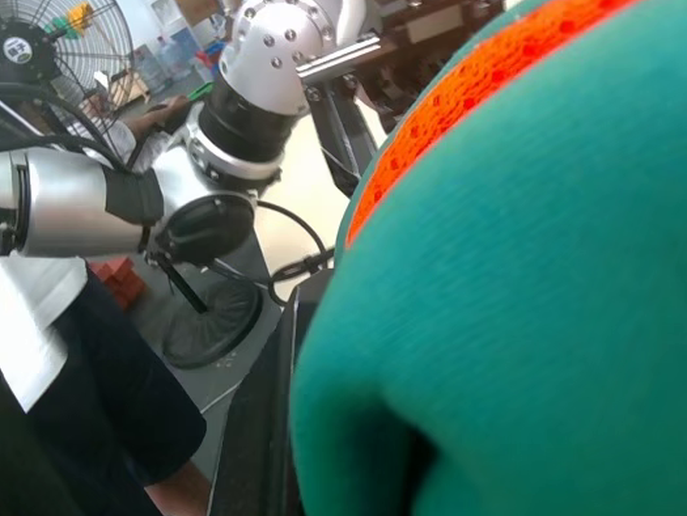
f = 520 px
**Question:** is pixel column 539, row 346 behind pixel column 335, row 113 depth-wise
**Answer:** nope

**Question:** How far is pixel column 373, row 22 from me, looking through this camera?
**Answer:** 17.2 cm

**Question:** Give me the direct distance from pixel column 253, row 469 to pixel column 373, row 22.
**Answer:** 15.4 cm

